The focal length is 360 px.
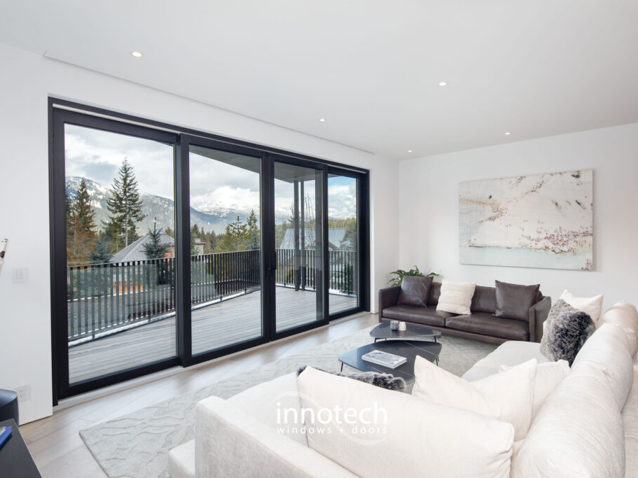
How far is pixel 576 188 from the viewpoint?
4.63m

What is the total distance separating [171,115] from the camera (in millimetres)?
3421

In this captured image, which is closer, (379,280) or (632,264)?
(632,264)

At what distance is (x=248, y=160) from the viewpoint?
14.0ft

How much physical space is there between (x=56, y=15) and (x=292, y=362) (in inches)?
132

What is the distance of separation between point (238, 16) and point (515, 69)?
217cm

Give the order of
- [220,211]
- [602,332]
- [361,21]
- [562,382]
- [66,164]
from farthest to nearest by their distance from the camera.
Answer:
[220,211] → [66,164] → [361,21] → [602,332] → [562,382]

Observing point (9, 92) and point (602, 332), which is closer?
point (602, 332)

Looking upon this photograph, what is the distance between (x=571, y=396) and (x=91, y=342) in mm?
3474

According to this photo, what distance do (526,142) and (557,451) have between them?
527 centimetres

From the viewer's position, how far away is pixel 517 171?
16.9ft

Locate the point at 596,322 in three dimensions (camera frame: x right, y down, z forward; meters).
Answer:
(2.02, 0.61, 2.52)

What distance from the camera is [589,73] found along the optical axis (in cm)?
287

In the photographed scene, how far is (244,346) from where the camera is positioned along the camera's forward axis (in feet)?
13.7

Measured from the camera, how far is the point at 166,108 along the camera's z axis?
3385mm

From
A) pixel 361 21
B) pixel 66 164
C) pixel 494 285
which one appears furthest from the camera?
pixel 494 285

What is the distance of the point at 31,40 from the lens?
2.48 metres

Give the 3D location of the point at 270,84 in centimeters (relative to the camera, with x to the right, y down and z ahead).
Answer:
(-42, -136, 315)

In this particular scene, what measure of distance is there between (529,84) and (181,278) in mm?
3723

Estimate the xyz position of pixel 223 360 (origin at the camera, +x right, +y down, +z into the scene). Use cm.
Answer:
(-103, 131, 388)

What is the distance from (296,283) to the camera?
16.1 ft

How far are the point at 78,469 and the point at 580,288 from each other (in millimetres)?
5586

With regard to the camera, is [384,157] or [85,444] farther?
[384,157]
